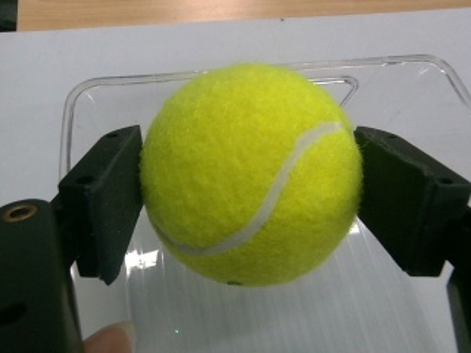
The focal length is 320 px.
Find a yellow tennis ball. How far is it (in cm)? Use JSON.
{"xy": [250, 174], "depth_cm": 8.1}
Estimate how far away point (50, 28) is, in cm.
24.1
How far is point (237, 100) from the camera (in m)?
0.085
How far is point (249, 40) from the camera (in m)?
0.234
